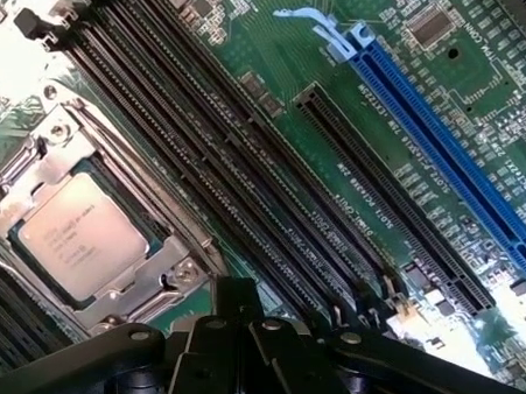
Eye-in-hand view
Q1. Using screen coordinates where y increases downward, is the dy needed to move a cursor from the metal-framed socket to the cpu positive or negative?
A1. positive

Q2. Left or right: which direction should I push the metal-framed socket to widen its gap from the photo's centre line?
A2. left

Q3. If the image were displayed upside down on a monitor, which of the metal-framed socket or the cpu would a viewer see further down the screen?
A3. the metal-framed socket

